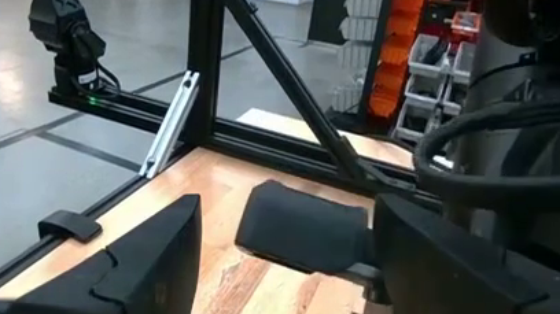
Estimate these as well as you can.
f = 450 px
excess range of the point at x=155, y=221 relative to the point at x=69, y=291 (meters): 0.028
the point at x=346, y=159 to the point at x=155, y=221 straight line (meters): 0.494
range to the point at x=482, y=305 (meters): 0.069
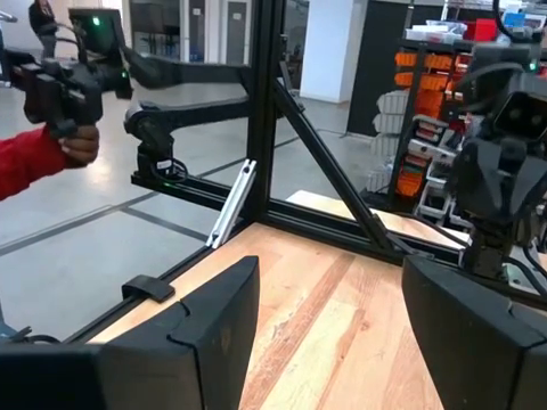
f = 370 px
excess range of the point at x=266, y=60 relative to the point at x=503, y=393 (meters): 0.462
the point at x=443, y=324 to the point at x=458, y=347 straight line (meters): 0.007
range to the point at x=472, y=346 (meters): 0.070
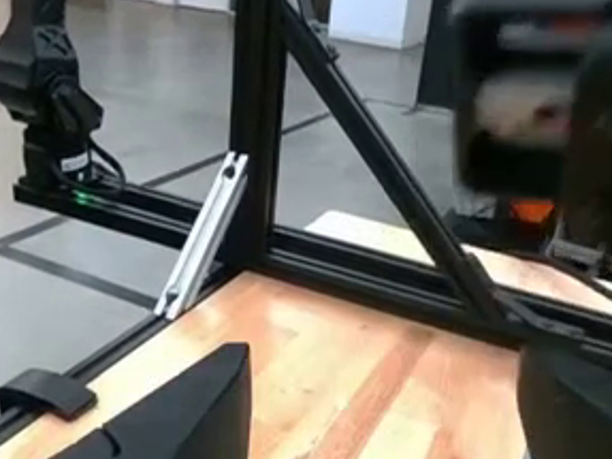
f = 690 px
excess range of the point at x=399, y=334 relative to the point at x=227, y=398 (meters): 0.498
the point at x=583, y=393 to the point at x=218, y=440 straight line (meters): 0.045
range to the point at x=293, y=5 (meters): 0.535
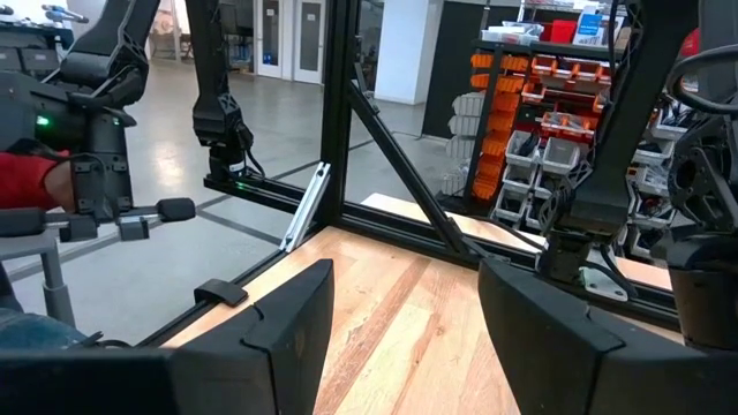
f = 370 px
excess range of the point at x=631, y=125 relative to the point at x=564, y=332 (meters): 0.321
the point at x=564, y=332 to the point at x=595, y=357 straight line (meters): 0.008
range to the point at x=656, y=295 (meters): 0.518
